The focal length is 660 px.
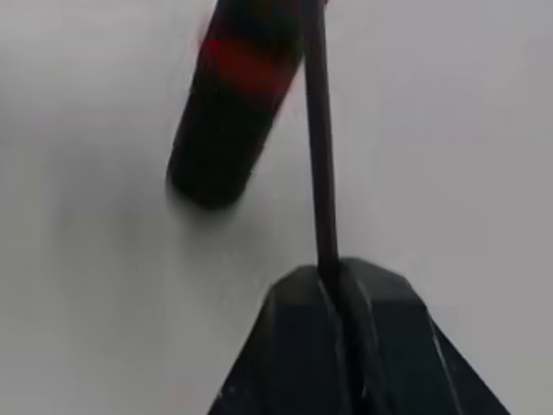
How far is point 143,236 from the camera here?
0.850 ft

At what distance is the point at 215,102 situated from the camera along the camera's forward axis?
212 mm

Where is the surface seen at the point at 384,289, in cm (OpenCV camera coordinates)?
(1.3, 1.0, 7.7)

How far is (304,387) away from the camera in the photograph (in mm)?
65

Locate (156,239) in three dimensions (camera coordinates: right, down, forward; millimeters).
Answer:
(-47, 13, 259)

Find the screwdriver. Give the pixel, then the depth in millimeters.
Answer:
[258, 60], 194 millimeters

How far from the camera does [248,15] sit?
0.18 metres

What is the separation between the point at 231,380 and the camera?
71mm

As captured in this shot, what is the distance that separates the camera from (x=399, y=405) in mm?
62

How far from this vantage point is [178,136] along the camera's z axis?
234mm

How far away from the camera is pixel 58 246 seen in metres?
0.25
